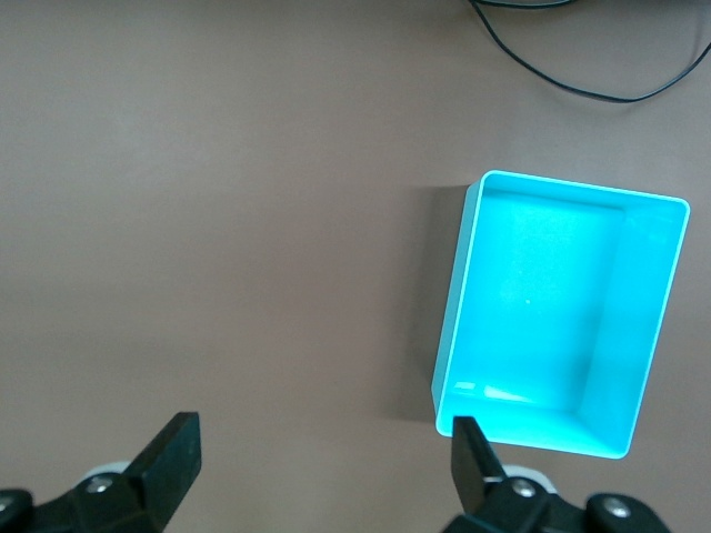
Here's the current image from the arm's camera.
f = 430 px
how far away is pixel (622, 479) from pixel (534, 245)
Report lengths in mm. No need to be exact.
381 mm.

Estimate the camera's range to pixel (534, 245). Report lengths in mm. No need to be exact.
584 mm.

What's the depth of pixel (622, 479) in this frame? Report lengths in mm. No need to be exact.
635 mm.

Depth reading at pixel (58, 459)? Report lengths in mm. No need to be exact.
635 mm.

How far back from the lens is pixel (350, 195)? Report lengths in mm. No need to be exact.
580 mm.

